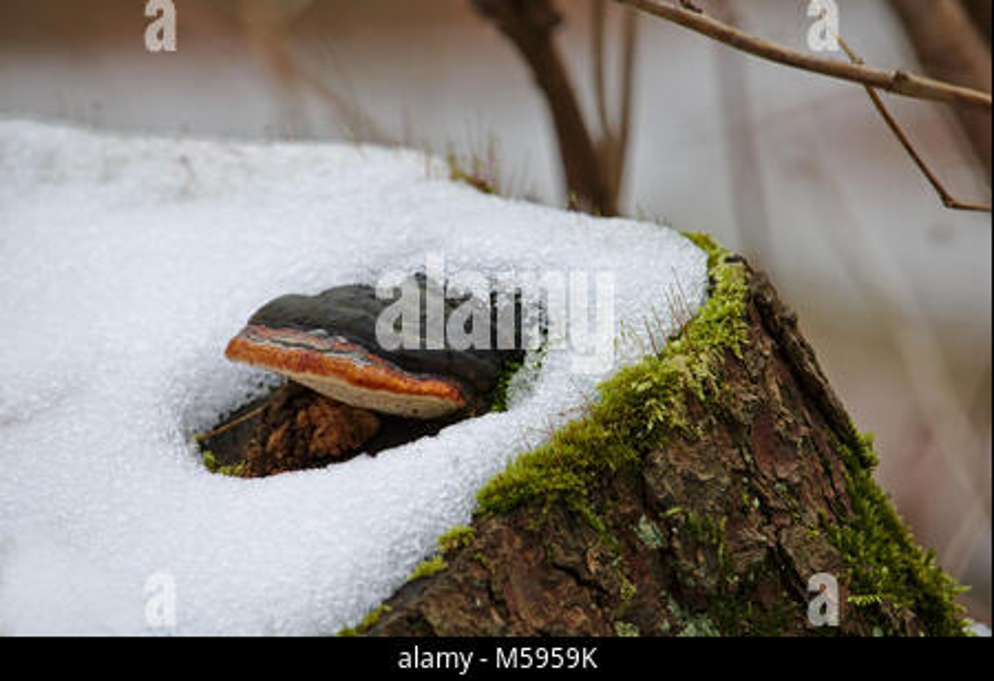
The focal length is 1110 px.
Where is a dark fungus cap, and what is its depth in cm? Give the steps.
Position in the image: (369, 368)
Edges: (235, 337), (520, 357)
Apparent size = sqrt((520 - 235)^2 + (357 - 337)^2) = 286 px
Physical size: about 11.5 cm
Distance = focal length * physical size / apparent size = 1110 * 11.5 / 286 = 44.6 cm
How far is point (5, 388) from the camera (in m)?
0.498
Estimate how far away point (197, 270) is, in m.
0.550
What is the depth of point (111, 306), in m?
0.536
